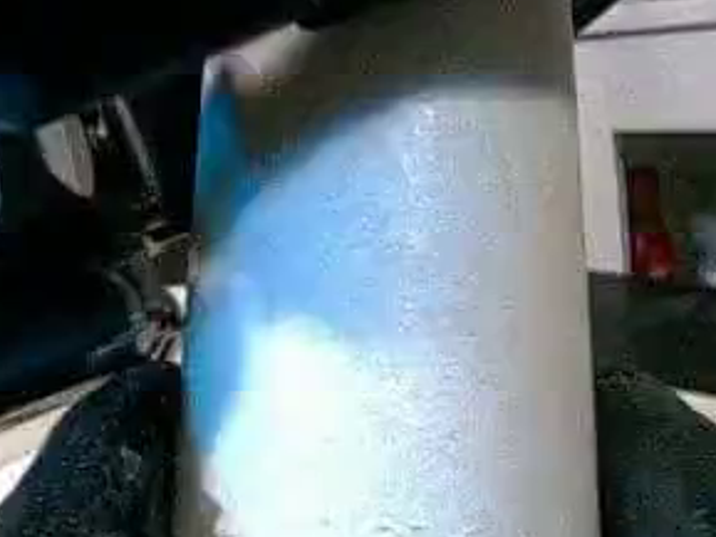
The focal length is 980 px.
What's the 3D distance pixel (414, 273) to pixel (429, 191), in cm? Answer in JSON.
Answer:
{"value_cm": 0.8}
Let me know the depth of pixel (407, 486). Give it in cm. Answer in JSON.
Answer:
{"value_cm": 7.9}
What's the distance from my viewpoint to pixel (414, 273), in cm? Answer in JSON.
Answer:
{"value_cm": 8.5}
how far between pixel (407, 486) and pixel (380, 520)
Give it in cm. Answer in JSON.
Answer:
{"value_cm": 0.4}
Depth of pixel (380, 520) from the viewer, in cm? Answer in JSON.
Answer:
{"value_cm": 7.8}
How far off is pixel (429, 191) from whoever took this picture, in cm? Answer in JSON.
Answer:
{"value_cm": 8.7}
